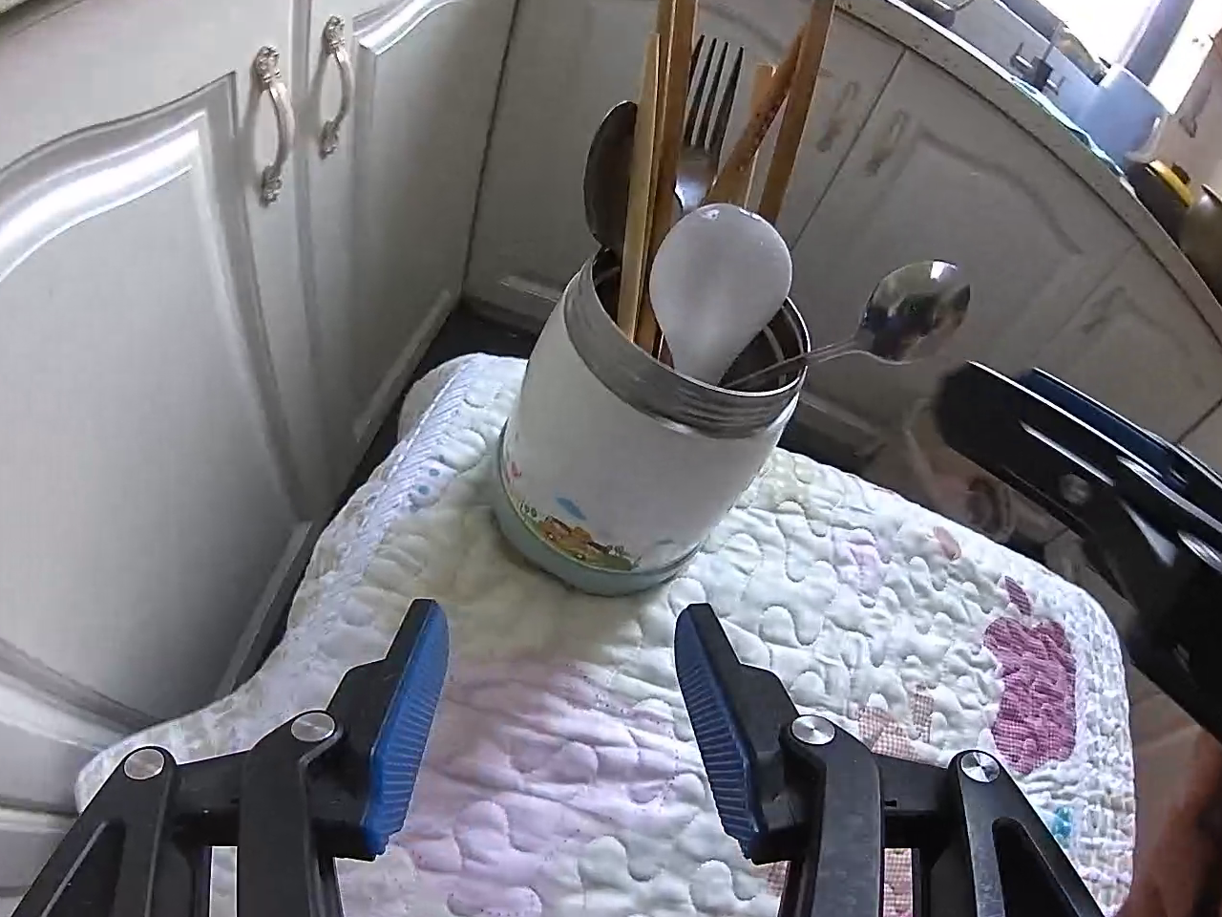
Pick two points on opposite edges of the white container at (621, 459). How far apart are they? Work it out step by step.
True size ≈ 8.8 cm
Edge pixels: (522, 384), (733, 504)
Size in the image = √((733 - 522)² + (504 - 384)²) = 243 px
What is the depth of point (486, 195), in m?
0.810
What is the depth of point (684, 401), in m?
0.166
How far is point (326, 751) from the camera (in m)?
0.070
